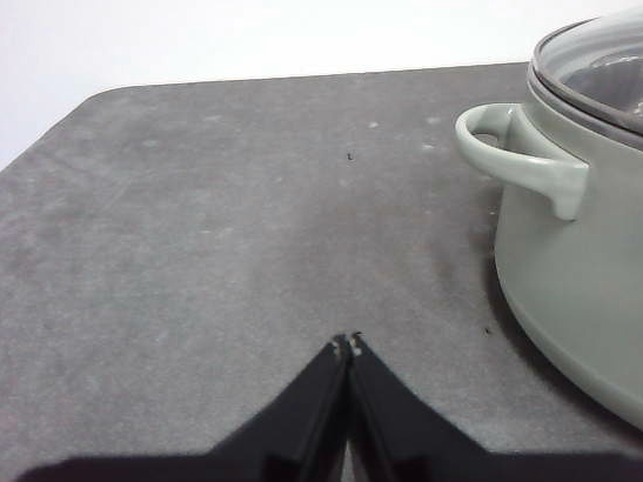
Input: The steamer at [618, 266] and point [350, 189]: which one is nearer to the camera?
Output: the steamer at [618, 266]
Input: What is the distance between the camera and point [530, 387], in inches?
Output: 10.2 in
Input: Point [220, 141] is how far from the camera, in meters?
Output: 0.567 m
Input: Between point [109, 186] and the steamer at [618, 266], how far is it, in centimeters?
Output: 43.4 cm
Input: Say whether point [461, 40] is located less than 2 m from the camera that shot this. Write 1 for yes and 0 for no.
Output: 1
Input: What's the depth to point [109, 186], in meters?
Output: 0.498 m
